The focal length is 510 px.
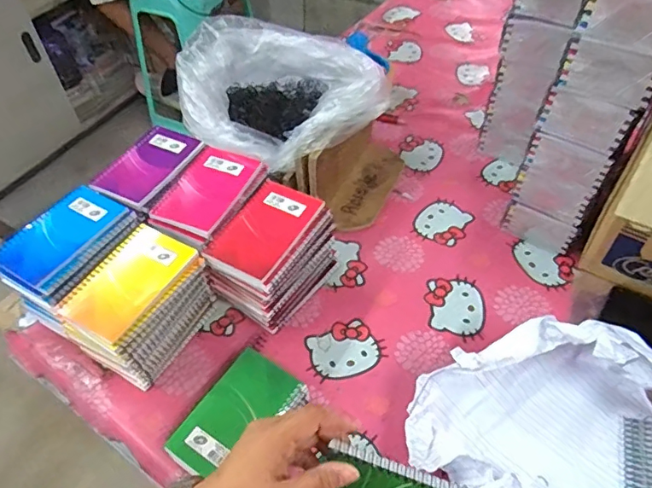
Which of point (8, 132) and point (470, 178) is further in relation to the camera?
point (8, 132)

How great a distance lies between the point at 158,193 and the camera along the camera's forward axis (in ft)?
2.068

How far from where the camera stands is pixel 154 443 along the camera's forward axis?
556 millimetres

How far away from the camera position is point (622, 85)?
20.10 inches

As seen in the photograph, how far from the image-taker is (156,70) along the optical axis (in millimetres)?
1846

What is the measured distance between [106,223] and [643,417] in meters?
0.627

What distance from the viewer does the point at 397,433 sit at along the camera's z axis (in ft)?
1.771

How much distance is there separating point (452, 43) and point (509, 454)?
2.658 feet

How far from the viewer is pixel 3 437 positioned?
129.0 cm

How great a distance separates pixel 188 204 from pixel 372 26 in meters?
0.654

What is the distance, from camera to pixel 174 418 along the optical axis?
57.0 centimetres

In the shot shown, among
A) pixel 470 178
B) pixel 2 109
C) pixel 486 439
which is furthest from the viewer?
pixel 2 109

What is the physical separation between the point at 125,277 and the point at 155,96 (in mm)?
1483

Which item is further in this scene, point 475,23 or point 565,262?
point 475,23

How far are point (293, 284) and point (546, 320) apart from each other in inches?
11.06

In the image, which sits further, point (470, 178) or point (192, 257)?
point (470, 178)

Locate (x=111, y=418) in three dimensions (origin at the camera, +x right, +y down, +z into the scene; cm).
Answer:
(-23.7, 19.3, 56.2)

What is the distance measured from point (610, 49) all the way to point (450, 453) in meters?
0.420

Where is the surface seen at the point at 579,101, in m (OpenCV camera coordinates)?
(0.271, -0.153, 0.544)

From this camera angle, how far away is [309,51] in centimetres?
72.3

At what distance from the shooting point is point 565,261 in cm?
68.0

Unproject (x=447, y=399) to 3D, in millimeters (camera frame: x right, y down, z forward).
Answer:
(129, 165, 539)

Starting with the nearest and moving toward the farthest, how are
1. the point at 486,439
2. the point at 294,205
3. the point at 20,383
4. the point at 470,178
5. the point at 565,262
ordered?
the point at 486,439
the point at 294,205
the point at 565,262
the point at 470,178
the point at 20,383
